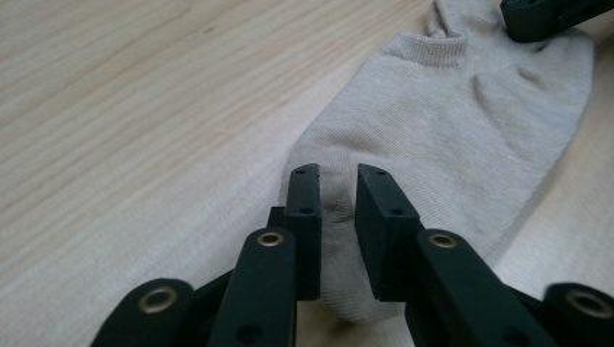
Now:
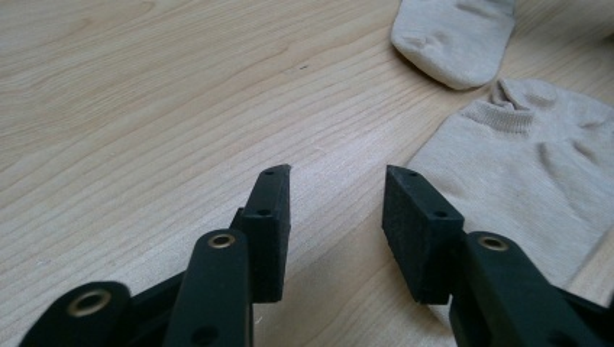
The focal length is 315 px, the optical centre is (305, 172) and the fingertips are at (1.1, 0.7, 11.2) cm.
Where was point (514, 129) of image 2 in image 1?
[445, 62]
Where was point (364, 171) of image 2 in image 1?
[281, 152]
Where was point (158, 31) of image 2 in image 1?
[25, 4]
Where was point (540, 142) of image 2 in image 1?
[475, 74]
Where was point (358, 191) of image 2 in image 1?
[276, 174]
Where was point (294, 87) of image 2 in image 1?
[196, 57]
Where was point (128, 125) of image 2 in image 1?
out of view
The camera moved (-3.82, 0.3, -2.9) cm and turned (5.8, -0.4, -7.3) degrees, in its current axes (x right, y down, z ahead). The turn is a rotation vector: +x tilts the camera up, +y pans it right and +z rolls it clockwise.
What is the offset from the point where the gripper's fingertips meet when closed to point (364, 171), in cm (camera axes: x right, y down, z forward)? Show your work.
Match in image 1: (281, 152)
Lens distortion: small
With the camera's turn undone = (281, 152) rotated by (-5.8, 0.4, 7.3) degrees = (284, 181)
Parallax in x = 284 − 364 = -80 px
Pixels from centre = 284 − 305 = -21 px
Depth = (focal length × move right − pixels from centre × move ahead) / parallax = (315 × (-3.82) − (-21) × (-2.9)) / (-80) = (-1203.3 − 60.9) / (-80) = -1264.2 / (-80) = 15.8 cm
Right of the camera = (x − centre x) × depth / focal length = (364 − 305) × 15.8 / 315 = 3.0 cm
Down from the camera = (y − centre y) × depth / focal length = (171 − 172) × 15.8 / 315 = -0.1 cm
From the fingertips = (right, down, depth) − fingertips = (3.0, -0.1, 15.8) − (1.1, 0.7, 11.2) = (1.9, -0.8, 4.6) cm
Between the fingers? no
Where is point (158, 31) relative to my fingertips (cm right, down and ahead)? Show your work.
Match in image 1: (25, 4)
Lens distortion: small
With the camera's turn undone = (25, 4) rotated by (-5.8, 0.4, 7.3) degrees = (63, 12)
Parallax in x = 63 − 158 = -95 px
Pixels from centre = 63 − 305 = -242 px
Depth = (focal length × move right − pixels from centre × move ahead) / parallax = (315 × (-3.82) − (-242) × (-2.9)) / (-95) = (-1203.3 − 701.8) / (-95) = -1905.1 / (-95) = 20.1 cm
Right of the camera ≈ -9.4 cm
Down from the camera ≈ -9.1 cm
From the fingertips = (right, down, depth) − fingertips = (-9.4, -9.1, 20.1) − (1.1, 0.7, 11.2) = (-10.5, -9.8, 8.9) cm
Between the fingers? no
